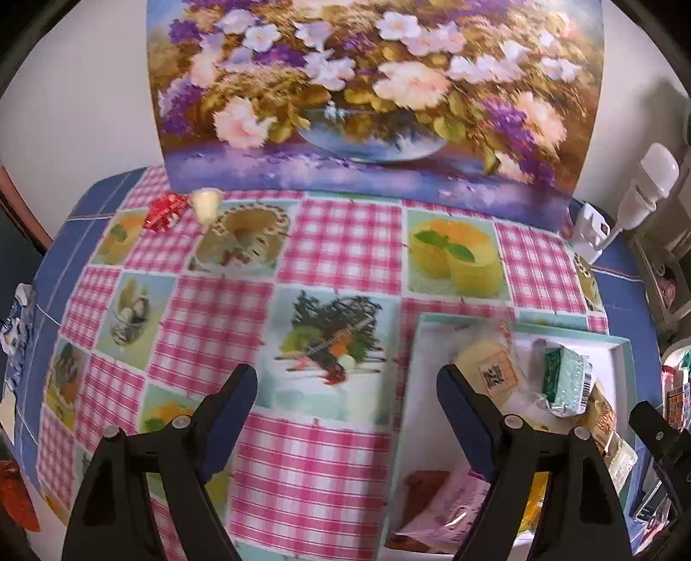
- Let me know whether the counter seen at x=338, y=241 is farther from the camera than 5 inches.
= Yes
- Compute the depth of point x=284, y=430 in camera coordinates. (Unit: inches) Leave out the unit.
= 7.4
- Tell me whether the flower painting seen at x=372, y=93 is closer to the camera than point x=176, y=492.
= No
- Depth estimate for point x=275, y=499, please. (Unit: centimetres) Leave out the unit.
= 15.5
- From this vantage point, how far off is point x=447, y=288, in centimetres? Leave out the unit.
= 25.3
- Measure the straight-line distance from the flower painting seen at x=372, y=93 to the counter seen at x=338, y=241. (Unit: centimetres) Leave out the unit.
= 17.1
